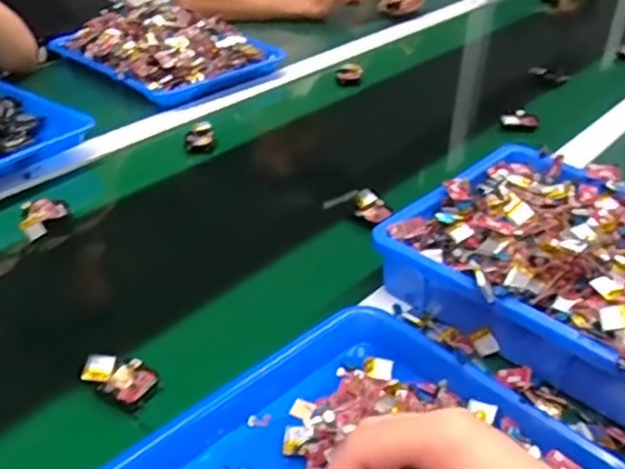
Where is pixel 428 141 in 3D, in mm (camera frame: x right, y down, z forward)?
(256, -206, 1495)

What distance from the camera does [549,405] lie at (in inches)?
19.44

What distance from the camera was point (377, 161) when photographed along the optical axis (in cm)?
153.6

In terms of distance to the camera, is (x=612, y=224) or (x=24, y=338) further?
(x=24, y=338)

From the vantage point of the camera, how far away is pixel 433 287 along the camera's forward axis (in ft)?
1.799

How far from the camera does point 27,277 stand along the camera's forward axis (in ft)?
4.759

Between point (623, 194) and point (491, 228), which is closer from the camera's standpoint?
point (491, 228)

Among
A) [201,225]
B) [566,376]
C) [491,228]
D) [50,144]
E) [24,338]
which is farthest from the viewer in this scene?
[201,225]

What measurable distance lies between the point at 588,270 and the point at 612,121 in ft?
3.683

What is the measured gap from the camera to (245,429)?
468 millimetres

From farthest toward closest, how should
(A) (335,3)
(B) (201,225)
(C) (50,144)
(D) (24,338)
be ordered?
(B) (201,225) → (D) (24,338) → (A) (335,3) → (C) (50,144)

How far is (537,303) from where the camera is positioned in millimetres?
527

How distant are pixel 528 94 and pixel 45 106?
3.501 feet

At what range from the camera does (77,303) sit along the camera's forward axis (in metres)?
1.524

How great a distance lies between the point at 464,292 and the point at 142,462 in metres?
0.265

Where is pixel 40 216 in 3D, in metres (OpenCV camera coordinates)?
(-0.272, -0.018, 0.668)

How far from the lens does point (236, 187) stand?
1655mm

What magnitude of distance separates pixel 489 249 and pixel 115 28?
67.8 cm

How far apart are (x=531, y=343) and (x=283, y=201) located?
3.836 ft

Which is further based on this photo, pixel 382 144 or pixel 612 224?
pixel 382 144

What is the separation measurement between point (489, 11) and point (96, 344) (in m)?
1.125

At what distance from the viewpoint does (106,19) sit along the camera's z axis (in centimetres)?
98.3

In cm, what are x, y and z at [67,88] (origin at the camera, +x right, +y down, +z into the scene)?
(-37.1, -22.1, 101.4)
